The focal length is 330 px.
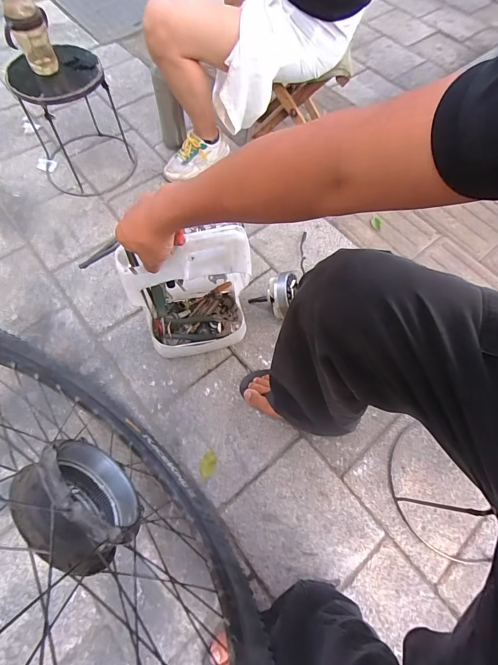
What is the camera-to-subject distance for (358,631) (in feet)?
1.377

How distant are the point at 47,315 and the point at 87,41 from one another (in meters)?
1.232

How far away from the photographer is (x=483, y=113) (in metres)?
0.194

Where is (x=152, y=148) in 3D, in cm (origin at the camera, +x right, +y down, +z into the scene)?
(-33.0, -62.3, 110.1)

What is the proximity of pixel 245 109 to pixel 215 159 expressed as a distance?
235mm

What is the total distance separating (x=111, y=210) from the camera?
3.247 feet

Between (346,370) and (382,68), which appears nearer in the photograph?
(346,370)

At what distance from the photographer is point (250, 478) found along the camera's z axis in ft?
2.403

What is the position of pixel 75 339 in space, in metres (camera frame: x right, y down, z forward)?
(-0.434, 0.017, 0.823)

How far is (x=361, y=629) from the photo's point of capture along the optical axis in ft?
1.414

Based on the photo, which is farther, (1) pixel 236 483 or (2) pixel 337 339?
(1) pixel 236 483

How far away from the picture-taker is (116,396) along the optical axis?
2.557 feet

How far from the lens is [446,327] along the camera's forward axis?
0.350 m

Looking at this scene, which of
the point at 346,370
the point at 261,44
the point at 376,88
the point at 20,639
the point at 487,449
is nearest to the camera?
the point at 487,449

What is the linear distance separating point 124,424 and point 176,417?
0.389 ft

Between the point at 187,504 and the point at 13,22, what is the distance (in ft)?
3.419

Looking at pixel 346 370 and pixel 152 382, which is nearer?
pixel 346 370

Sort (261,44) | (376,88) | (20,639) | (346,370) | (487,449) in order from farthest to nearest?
(376,88), (261,44), (20,639), (346,370), (487,449)

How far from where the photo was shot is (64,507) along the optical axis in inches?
13.57

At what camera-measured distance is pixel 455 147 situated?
0.211m

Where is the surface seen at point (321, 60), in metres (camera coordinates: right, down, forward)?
(0.175, -0.654, 0.783)

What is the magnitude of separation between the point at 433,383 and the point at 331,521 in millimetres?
489

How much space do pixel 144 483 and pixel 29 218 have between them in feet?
2.612
